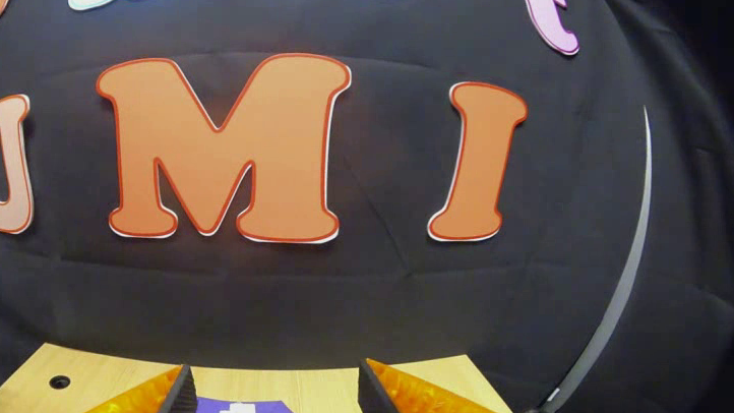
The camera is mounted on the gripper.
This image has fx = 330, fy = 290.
| direct distance the table near column 461, row 377–pixel column 405, row 278 | 372 mm |
| the table near column 461, row 377 z distance from camera | 675 mm |
| distance pixel column 128, row 375 to pixel column 280, row 25 | 806 mm |
| camera range to pixel column 405, row 278 | 574 mm |
| camera depth of pixel column 405, row 243 | 541 mm |
| range pixel column 242, row 205 to pixel column 279, row 107 | 165 mm |
